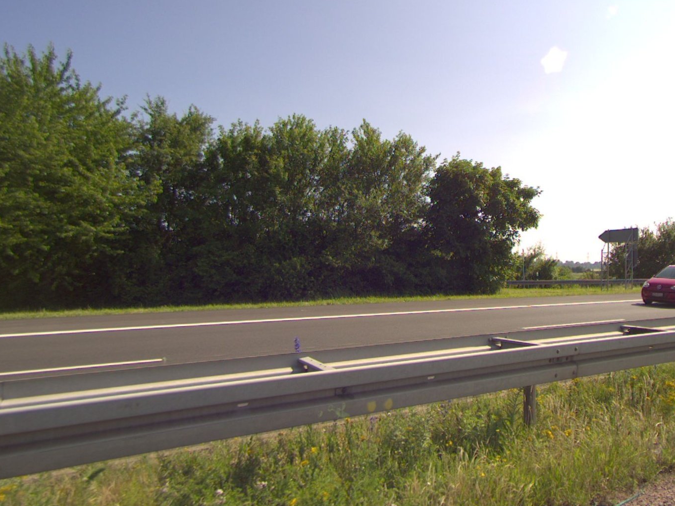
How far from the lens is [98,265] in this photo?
81.5 feet

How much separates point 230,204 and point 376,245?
734cm

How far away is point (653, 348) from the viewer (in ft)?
14.8

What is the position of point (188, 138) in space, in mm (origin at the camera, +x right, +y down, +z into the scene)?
(-7301, -5443, 24882)

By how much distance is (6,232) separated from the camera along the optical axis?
66.3 feet

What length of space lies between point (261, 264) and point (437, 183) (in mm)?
8837

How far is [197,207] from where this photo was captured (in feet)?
84.8

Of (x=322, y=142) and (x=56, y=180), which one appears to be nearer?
(x=322, y=142)

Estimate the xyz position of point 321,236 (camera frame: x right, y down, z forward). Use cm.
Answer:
(-76, -80, 2537)

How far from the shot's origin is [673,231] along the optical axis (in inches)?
1611

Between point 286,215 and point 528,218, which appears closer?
point 286,215

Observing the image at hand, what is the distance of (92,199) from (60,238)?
9.18 feet

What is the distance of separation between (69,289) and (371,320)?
1878 centimetres

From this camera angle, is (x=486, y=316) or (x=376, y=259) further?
(x=376, y=259)

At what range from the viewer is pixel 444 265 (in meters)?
23.2

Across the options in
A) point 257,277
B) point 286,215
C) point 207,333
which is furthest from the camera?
point 286,215

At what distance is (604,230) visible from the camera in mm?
27186

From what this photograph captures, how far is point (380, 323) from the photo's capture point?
1154 cm

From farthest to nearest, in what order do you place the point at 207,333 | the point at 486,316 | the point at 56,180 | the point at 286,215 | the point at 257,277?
the point at 56,180, the point at 286,215, the point at 257,277, the point at 486,316, the point at 207,333

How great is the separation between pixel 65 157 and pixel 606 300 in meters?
22.4

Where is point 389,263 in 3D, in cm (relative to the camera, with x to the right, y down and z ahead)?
(219, 44, 2033)

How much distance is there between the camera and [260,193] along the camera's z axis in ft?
74.5

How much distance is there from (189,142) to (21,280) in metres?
10.1
